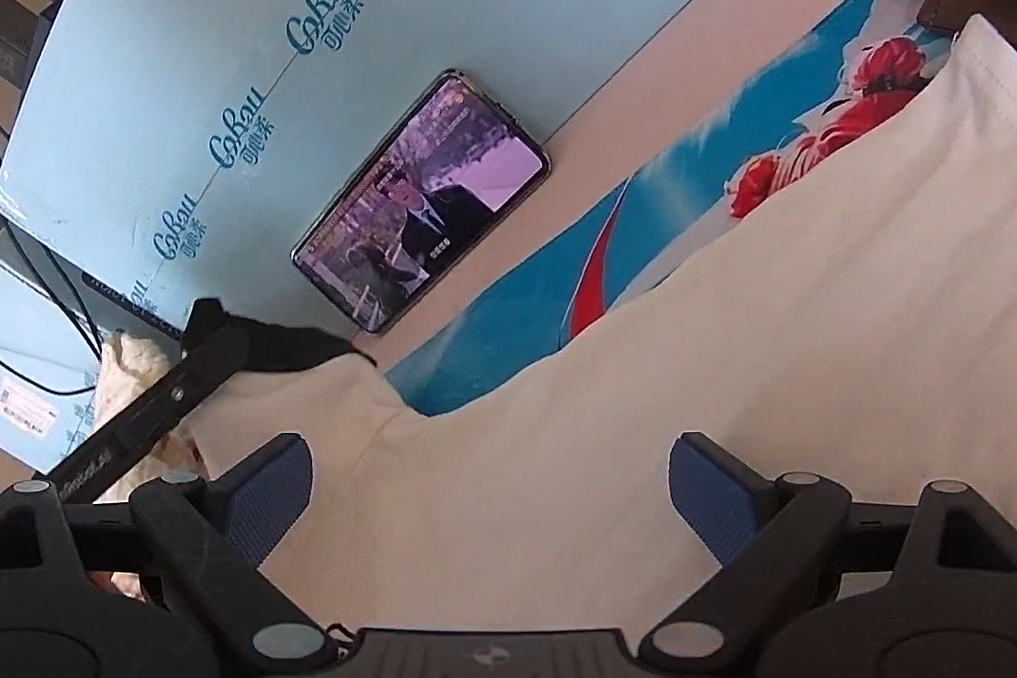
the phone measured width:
0.076 m
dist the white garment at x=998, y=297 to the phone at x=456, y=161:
0.286 m
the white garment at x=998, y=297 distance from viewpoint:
0.114 m
